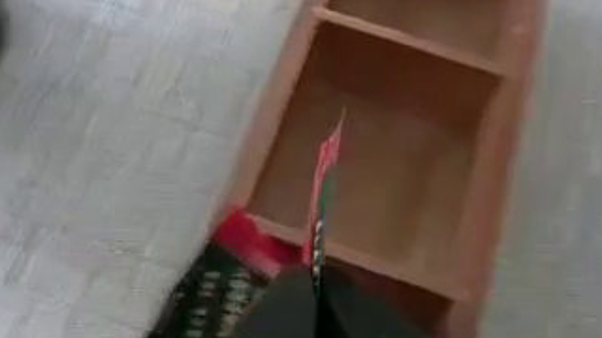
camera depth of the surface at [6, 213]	0.221 m.
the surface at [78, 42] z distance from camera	0.255 m.
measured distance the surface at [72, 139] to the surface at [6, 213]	0.037 m.
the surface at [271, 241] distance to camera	0.160 m.
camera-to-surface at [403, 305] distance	0.176 m.
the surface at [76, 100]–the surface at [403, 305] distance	0.153 m.
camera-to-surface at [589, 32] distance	0.275 m.
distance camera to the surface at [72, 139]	0.236 m.
